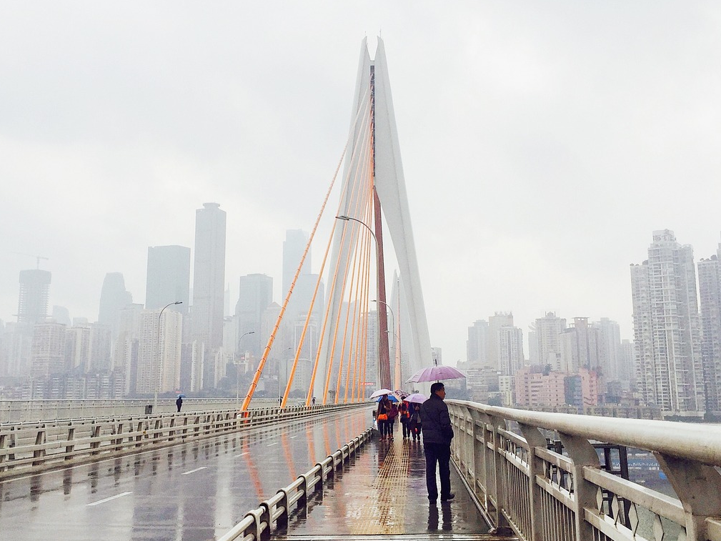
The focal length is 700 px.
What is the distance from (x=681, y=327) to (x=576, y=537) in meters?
11.6

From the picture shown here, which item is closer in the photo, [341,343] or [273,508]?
[273,508]

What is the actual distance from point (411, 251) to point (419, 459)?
118ft

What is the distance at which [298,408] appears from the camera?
51.9 metres

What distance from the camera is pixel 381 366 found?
68986mm

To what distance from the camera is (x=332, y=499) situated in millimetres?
11290

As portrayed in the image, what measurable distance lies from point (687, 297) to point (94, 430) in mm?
16570

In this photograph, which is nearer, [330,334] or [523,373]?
[523,373]

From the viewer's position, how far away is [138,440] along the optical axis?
23818mm

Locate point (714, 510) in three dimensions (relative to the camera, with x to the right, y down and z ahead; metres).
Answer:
(1.26, 0.86, 2.53)

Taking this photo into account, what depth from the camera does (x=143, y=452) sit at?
2190cm

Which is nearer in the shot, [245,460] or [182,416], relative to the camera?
[245,460]

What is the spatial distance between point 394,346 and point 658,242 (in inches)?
1968

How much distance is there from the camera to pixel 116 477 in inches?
606

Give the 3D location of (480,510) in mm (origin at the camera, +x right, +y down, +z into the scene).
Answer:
(1643, 3287, 9707)

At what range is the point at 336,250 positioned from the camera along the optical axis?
53.3 m

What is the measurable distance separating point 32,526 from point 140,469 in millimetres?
7630

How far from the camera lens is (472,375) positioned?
121 feet

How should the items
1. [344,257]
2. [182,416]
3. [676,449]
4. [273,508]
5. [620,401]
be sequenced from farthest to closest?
1. [344,257]
2. [182,416]
3. [620,401]
4. [273,508]
5. [676,449]

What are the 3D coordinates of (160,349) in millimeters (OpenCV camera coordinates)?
(-13986, 5490, 49174)

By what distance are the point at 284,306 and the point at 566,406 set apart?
4090 centimetres

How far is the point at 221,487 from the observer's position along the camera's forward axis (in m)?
13.6

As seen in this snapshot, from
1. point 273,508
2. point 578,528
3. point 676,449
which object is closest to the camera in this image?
point 676,449
